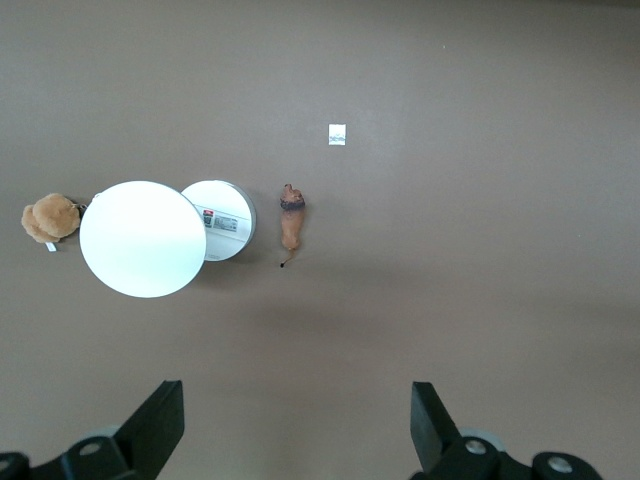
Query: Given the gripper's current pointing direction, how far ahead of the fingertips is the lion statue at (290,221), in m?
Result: 0.380
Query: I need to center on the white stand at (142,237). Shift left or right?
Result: left
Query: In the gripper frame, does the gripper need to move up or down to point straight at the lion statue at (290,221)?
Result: up
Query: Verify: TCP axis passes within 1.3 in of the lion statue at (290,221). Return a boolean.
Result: false
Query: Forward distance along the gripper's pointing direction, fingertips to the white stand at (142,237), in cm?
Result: 21.5
